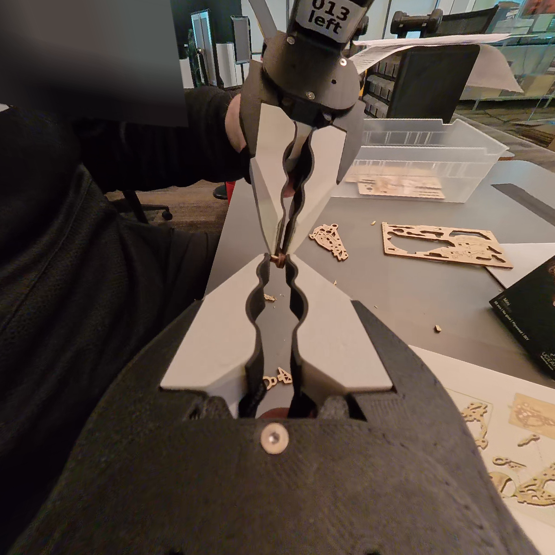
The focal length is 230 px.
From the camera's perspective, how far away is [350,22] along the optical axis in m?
0.150

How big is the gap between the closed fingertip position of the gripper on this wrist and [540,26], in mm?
6011

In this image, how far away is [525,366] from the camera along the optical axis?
0.231 m

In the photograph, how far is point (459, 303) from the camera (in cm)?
28.9

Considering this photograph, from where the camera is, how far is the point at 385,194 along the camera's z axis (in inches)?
18.73

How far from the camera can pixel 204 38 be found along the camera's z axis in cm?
133.7

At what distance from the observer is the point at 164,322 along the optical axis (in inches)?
10.42

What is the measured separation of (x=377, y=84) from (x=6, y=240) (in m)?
0.852

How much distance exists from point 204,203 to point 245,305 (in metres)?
1.975

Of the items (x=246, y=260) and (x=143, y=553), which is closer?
(x=143, y=553)

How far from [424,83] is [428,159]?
0.920 feet

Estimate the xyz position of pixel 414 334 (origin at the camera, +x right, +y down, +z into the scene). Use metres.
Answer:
(0.153, 0.063, 0.260)

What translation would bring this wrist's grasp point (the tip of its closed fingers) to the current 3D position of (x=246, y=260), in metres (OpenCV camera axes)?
(-0.048, -0.010, 0.201)

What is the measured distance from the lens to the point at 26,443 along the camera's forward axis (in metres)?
0.139

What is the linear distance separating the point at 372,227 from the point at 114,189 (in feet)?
1.373

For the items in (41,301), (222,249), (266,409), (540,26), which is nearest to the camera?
(41,301)

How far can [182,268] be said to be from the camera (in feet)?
1.143

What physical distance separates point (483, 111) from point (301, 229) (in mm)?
5446

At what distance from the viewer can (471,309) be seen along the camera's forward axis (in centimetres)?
28.2

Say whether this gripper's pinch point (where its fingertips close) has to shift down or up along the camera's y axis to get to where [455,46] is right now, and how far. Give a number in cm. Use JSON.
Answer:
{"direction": "up", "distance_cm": 47.4}

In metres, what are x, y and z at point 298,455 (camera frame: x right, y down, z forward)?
(0.004, 0.036, 0.047)

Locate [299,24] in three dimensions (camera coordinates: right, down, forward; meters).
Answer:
(0.015, -0.173, 0.159)

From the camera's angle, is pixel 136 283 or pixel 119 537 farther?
pixel 136 283

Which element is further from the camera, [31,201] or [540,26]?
[540,26]

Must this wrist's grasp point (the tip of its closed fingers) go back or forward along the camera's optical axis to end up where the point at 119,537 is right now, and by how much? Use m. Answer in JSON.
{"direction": "back", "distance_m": 0.115}

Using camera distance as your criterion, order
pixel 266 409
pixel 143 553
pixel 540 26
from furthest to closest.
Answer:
pixel 540 26 > pixel 266 409 > pixel 143 553

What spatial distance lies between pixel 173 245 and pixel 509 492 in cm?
44.8
